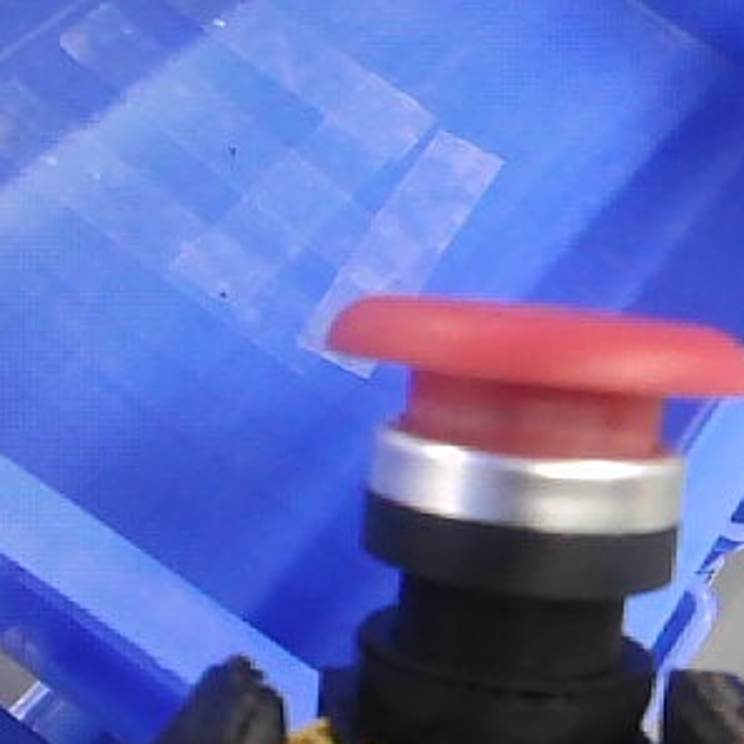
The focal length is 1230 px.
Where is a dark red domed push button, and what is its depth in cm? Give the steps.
Position in the image: (547, 382)
Edge pixels: (533, 457), (545, 307)
Span in the image = sqrt((545 - 533)^2 + (457 - 307)^2) = 150 px
Actual span ≈ 1.2 cm
Depth = focal length * actual span / span in the image = 1230 * 1.2 / 150 = 9.8 cm
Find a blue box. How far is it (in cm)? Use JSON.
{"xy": [28, 206], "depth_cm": 44.7}
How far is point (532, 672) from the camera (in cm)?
10.7
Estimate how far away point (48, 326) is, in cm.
42.6
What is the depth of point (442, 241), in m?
0.485
